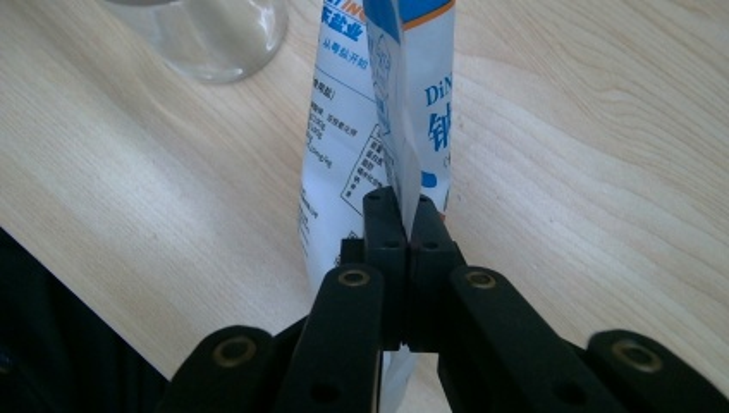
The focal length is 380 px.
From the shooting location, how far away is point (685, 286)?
211 mm

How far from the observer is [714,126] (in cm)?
21.8

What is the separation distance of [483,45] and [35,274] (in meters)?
0.307

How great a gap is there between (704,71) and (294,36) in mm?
242

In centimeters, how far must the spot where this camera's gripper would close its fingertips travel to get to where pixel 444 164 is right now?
3.1

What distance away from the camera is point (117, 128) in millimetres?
210

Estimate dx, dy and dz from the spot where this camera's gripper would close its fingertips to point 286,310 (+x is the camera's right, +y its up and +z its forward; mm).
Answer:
(-51, -50, 91)

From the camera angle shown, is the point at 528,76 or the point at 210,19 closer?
the point at 210,19

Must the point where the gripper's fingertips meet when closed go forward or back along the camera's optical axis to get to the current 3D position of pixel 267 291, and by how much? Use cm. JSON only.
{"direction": "forward", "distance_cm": 9.2}

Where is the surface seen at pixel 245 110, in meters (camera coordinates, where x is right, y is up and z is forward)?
(-0.067, 0.054, 0.212)

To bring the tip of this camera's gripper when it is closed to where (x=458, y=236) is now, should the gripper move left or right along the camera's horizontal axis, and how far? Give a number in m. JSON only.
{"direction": "right", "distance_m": 0.044}

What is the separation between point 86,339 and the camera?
24.3cm

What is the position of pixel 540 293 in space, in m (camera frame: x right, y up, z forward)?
(0.099, -0.049, 0.207)

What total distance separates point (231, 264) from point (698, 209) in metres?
0.268

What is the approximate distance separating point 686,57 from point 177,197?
1.007 ft

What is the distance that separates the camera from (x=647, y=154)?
216 mm

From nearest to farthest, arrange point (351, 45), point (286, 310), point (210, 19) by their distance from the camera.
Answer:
point (351, 45) → point (210, 19) → point (286, 310)

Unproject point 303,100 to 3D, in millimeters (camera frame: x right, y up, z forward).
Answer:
(-34, 60, 213)

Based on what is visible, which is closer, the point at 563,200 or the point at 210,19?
the point at 210,19

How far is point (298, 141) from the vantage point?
211 millimetres

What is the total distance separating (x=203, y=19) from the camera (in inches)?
6.08

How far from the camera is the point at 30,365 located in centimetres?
22.8

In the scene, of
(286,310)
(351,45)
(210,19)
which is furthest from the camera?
(286,310)

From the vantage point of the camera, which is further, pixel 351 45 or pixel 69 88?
pixel 69 88

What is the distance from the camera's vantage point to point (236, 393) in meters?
0.049

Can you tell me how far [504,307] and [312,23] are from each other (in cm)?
20.4

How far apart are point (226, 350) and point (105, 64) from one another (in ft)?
0.741
